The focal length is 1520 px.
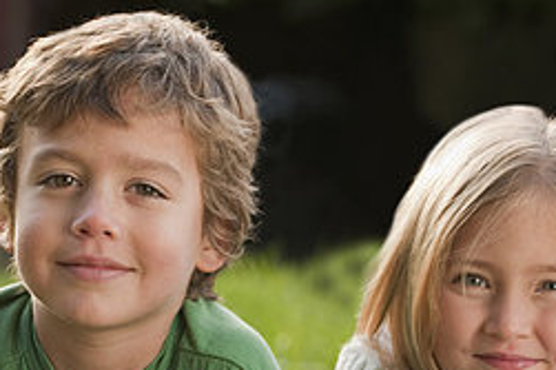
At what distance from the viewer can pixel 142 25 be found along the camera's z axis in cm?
270

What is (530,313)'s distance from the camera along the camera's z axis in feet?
8.76

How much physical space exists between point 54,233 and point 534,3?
10.3 m

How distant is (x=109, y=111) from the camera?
2.49m

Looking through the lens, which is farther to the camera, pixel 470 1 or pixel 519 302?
pixel 470 1

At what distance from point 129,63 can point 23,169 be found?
25 cm

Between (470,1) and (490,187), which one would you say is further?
(470,1)

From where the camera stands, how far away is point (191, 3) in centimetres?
1193

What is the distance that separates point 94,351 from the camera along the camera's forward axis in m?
2.62

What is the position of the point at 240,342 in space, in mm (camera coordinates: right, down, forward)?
(-67, 282, 2713)

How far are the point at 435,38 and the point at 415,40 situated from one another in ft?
0.61

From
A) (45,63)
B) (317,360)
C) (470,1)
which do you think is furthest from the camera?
(470,1)

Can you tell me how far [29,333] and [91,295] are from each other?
27 centimetres

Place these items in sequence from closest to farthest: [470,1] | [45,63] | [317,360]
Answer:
[45,63], [317,360], [470,1]

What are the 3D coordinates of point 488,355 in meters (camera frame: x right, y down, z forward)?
(0.37, 0.30, 2.68)

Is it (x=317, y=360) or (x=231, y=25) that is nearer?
(x=317, y=360)

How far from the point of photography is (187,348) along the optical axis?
266 cm

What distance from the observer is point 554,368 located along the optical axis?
2.69 metres

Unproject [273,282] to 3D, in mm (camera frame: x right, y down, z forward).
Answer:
(-21, 452, 7036)

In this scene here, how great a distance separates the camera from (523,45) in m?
12.7

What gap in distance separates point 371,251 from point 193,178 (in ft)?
18.3

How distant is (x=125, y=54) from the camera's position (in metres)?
2.57

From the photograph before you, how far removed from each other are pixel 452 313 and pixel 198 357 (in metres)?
0.46
